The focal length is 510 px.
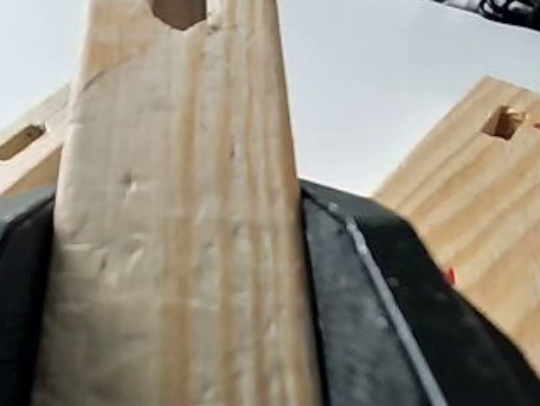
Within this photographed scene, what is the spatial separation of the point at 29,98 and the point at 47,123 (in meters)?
0.07

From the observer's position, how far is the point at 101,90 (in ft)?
0.29

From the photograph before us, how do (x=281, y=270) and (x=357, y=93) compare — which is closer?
(x=281, y=270)

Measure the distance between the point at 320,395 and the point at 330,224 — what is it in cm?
2.4

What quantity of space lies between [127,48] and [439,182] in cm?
17.6

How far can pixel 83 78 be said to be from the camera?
88 mm

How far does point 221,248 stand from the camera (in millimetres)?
81

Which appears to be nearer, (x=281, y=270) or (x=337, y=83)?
(x=281, y=270)

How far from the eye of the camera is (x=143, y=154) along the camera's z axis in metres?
0.09

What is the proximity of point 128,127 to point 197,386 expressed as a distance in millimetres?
43

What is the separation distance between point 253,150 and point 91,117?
0.03 metres

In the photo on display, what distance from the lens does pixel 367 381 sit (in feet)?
0.22

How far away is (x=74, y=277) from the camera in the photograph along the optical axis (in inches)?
2.96

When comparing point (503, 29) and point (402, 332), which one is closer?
point (402, 332)

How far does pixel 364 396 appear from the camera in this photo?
2.66 inches

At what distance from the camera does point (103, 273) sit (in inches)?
2.99

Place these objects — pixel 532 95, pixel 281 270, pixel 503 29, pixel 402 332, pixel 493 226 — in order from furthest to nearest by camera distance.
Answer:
pixel 503 29, pixel 532 95, pixel 493 226, pixel 281 270, pixel 402 332

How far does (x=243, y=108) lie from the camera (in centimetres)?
9.1

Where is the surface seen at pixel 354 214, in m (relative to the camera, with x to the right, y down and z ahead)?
(0.012, 0.002, 0.077)

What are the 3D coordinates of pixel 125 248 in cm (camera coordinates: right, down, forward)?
(-2.3, 0.7, 7.8)

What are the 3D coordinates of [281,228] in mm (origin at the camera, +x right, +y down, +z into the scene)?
(2, 4, 84)

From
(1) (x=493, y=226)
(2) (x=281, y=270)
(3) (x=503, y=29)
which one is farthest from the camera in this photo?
(3) (x=503, y=29)
